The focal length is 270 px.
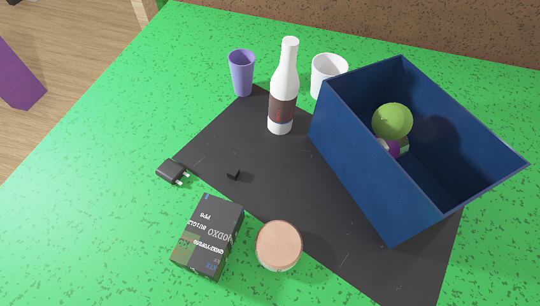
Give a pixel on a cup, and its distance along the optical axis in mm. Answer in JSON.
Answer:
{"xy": [242, 71], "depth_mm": 622}

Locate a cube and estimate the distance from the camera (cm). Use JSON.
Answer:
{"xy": [233, 173], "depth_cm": 55.1}

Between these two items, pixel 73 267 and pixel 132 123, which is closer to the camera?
pixel 73 267

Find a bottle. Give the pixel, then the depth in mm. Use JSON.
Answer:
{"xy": [284, 88], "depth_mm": 518}

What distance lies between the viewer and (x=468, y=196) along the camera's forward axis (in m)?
0.533

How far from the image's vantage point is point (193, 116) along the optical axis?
65.5 centimetres

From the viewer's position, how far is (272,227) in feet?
1.566

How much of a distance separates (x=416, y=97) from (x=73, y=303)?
734mm

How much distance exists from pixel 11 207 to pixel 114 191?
7.21 inches

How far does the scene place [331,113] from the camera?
51.5 cm

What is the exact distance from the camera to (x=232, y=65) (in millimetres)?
613

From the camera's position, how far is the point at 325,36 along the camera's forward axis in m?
0.873

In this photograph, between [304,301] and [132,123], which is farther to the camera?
[132,123]

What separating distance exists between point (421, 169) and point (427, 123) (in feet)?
0.360

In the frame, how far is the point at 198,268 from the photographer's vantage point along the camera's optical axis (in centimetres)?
41.2

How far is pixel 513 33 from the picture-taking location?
2.551 ft

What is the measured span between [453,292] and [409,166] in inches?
10.08

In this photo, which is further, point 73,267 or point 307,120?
point 307,120

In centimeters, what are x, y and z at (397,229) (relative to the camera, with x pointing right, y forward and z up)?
(22.1, 46.0, -13.2)

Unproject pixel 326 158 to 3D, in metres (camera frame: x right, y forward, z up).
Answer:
(0.128, 0.596, -0.012)
